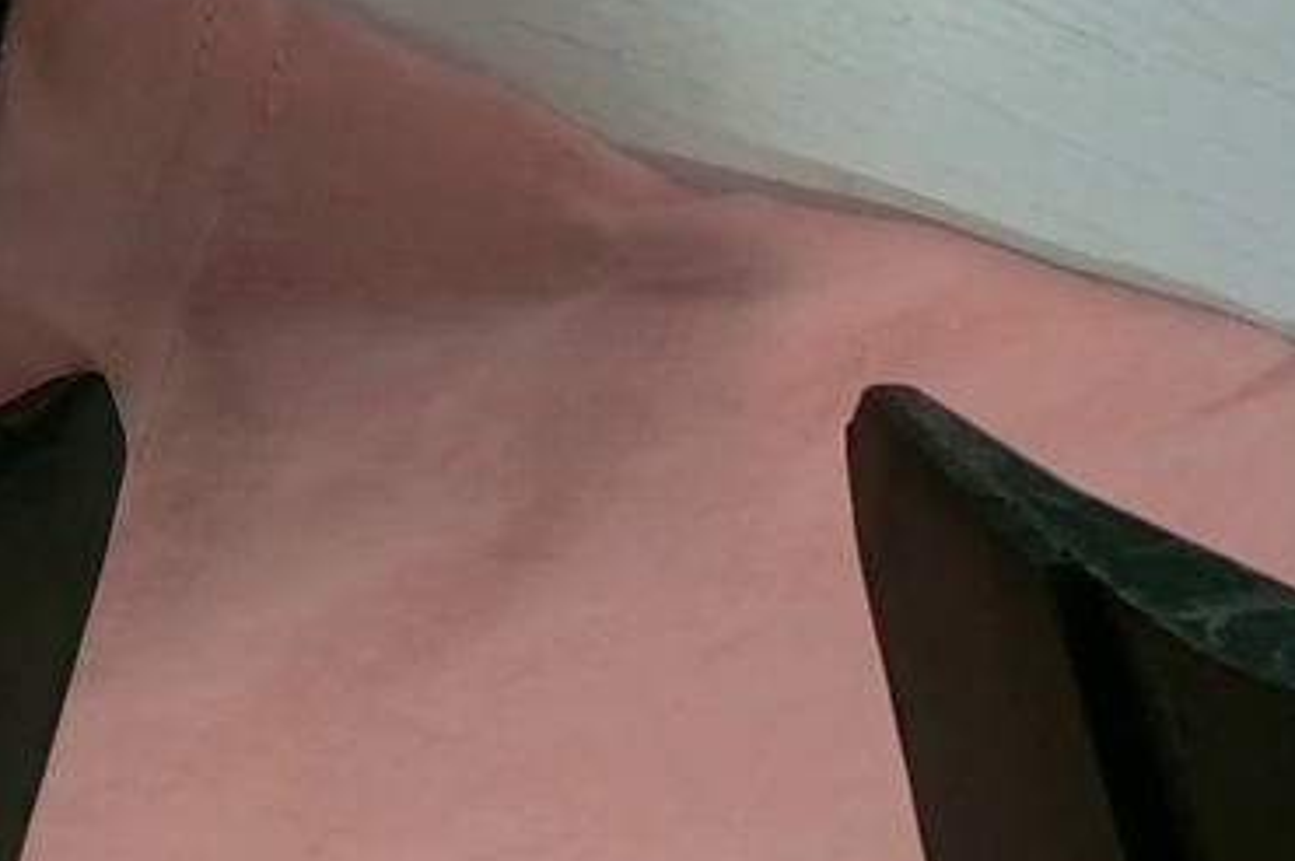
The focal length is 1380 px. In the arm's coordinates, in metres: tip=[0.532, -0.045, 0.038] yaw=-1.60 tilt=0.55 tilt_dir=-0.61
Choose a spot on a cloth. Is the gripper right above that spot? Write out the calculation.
Cloth: at (477, 761)
Spot straight below the gripper: (443, 351)
Gap right in the image ≈ 0.004 m
Gap up in the image ≈ -0.068 m
Image right, in the arm's axes = (cos(yaw), sin(yaw)) = (cos(-1.60), sin(-1.60)) = (-0.029, -1.000)
Image up, in the arm's axes = (-sin(yaw), cos(yaw)) = (1.000, -0.029)
Move = gap right × image right + gap up × image up = 0.004 × (-0.029, -1.000) + (-0.068) × (1.000, -0.029) = (-0.068, -0.002) m
New position = tip + move = (0.532, -0.045) + (-0.068, -0.002) = (0.464, -0.047) m
Length of the move = √((-0.068)² + (-0.002)²) = 0.068 m
Lined up (within 0.02 m)? 0.068 ≥ 0.02, so no
